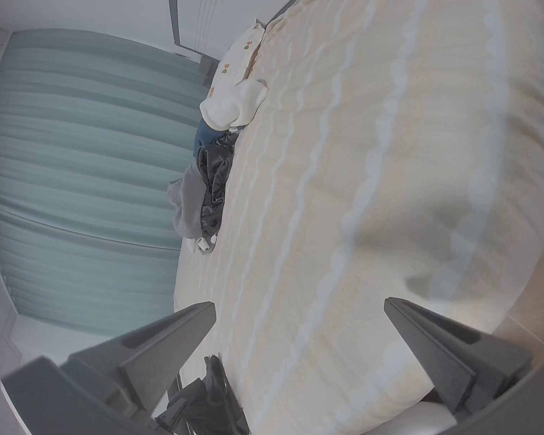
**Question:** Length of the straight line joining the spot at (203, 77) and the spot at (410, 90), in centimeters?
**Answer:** ~167.0 cm

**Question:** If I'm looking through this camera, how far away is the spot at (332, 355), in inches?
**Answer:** ~5.0 in

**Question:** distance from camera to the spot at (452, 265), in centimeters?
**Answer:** ~6.8 cm

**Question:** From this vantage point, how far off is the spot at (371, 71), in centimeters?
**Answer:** ~12.8 cm

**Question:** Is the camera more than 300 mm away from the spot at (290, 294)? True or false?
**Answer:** False

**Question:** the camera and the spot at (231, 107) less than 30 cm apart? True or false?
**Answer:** False

